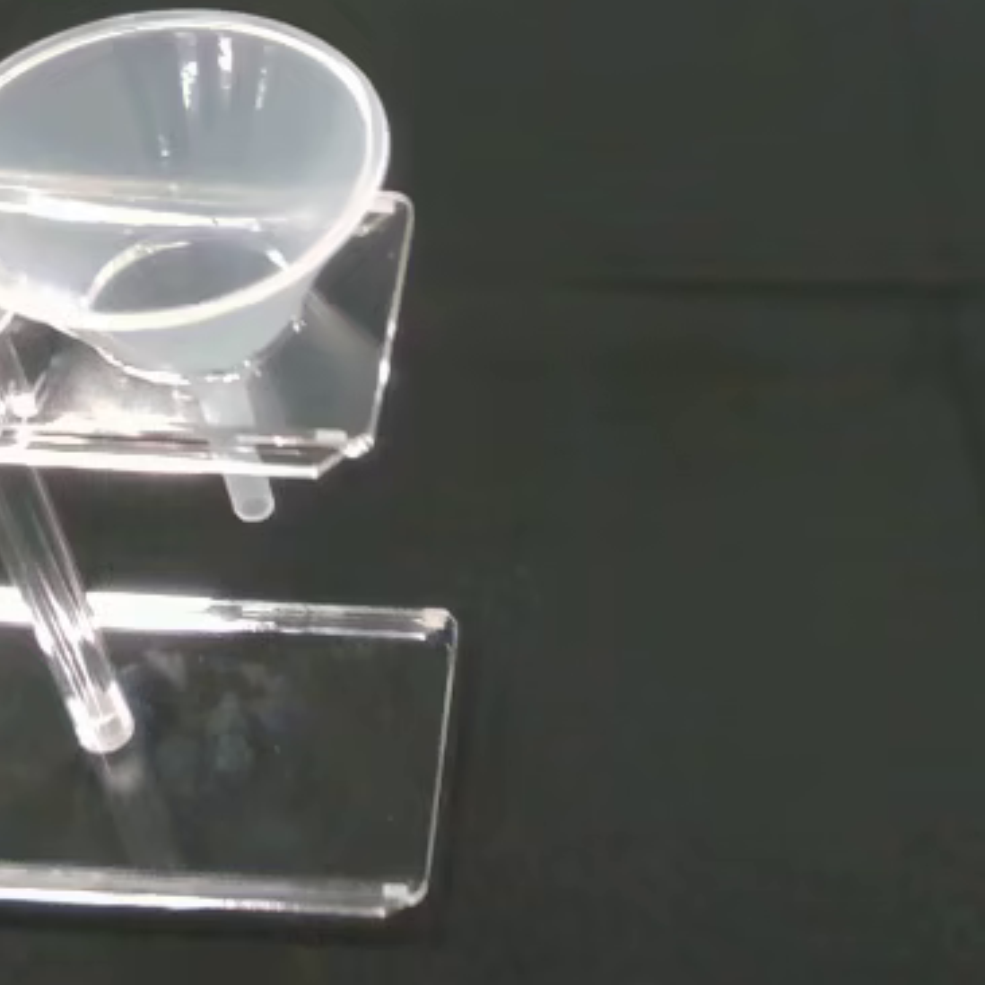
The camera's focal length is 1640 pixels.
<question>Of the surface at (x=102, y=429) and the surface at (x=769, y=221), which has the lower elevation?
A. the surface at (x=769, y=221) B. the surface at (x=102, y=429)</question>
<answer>A</answer>
